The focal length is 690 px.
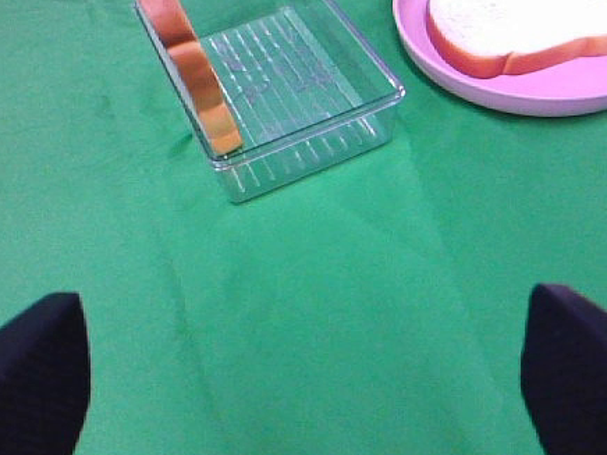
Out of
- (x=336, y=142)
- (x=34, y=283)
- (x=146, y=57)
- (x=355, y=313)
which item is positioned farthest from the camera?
(x=146, y=57)

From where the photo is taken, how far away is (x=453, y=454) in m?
0.350

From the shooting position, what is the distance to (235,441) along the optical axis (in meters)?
0.362

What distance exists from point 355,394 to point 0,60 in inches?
15.57

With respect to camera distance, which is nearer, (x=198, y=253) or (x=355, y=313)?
(x=355, y=313)

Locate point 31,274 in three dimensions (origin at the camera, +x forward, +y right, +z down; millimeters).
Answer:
(430, -167, 28)

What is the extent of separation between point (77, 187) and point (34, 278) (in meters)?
0.071

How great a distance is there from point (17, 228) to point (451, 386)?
0.287 m

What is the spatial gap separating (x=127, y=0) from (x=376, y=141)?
0.273 meters

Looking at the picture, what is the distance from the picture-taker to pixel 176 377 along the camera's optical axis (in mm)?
384

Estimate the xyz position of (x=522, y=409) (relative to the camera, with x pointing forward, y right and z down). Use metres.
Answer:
(0.359, 0.110, 0.091)

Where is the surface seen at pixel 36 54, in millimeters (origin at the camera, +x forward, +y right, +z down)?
(550, -217, -140)

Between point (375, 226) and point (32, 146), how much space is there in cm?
25.3

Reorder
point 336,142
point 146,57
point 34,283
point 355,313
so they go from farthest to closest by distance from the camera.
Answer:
point 146,57, point 336,142, point 34,283, point 355,313

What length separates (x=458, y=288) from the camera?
400 millimetres

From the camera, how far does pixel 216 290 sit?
41.3 cm

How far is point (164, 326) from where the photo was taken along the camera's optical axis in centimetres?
40.2

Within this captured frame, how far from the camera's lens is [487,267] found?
0.406 m

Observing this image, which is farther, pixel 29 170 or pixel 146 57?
pixel 146 57

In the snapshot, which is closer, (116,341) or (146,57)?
(116,341)

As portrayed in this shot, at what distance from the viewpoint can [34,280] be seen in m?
0.427

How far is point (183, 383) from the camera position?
0.382 meters

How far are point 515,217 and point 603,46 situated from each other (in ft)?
0.529
